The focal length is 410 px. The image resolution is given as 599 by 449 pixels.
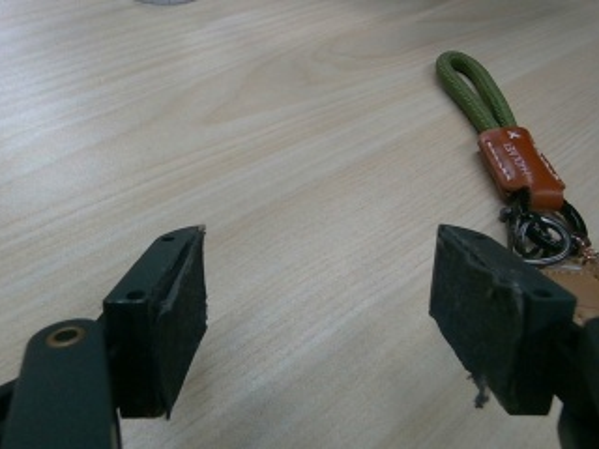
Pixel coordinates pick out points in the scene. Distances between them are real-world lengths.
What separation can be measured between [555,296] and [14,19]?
0.27 m

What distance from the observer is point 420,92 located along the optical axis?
0.20 m

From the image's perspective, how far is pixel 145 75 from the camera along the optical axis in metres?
0.19

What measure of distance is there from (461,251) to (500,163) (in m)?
0.09

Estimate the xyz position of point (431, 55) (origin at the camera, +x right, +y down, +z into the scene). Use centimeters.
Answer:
(7.3, -9.4, 22.6)

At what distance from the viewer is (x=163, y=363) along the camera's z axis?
6.8 cm

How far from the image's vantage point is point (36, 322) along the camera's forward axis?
112 mm

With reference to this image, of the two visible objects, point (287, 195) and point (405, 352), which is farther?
point (287, 195)

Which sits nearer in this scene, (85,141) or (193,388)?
(193,388)

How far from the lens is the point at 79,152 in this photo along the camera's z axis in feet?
0.51

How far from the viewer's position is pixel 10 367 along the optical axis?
0.342 ft

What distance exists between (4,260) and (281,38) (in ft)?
0.56

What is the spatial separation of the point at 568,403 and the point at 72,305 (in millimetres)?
121

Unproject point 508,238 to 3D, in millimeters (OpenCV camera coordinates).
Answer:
(77, 5, 151)

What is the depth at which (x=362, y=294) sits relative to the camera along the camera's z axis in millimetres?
130

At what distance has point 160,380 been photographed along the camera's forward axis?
0.07 meters

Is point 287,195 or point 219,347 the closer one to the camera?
point 219,347
